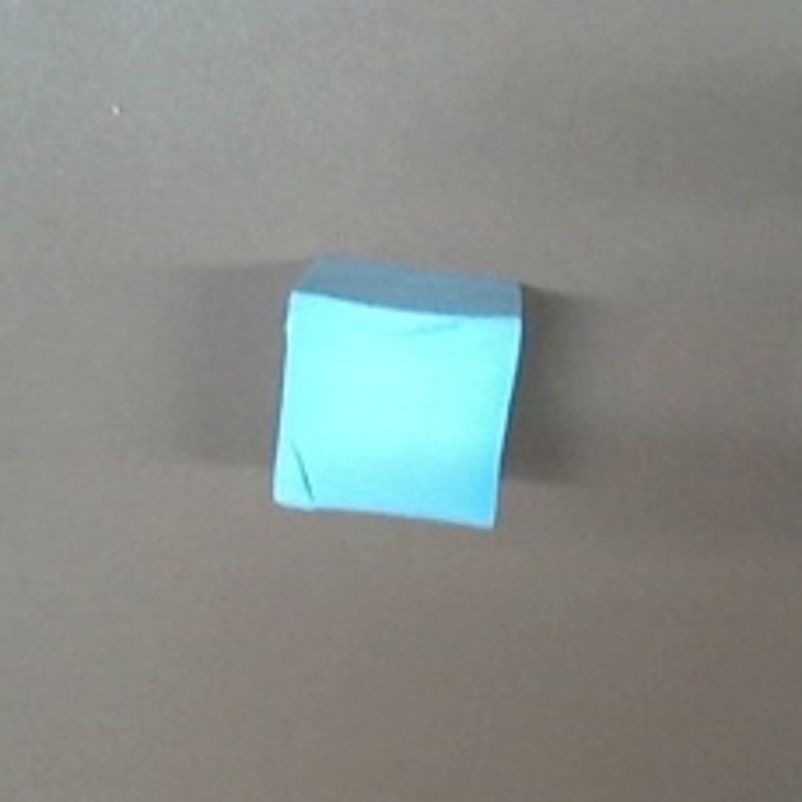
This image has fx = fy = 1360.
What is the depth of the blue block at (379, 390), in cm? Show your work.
Actual span ≈ 6.0 cm
Edge pixels: (285, 381), (508, 403)
Span in the image = √((508 - 285)² + (403 - 381)²) = 224 px
Distance = focal length · actual span / span in the image = 1360 · 6.0 / 224 = 36.4 cm
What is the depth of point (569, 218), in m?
0.407
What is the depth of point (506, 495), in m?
0.434
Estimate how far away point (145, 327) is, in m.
0.417
